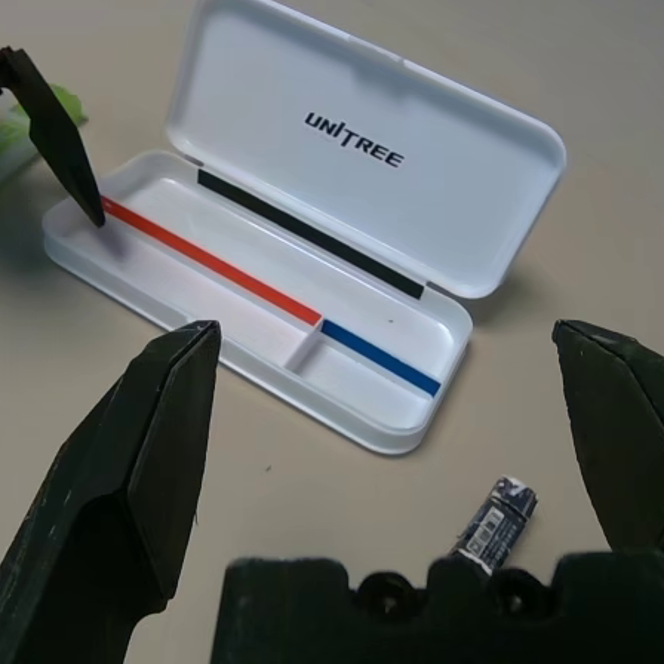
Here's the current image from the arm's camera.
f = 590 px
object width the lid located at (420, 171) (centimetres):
8.8
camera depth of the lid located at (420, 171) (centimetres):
27.9
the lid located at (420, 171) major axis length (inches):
7.3
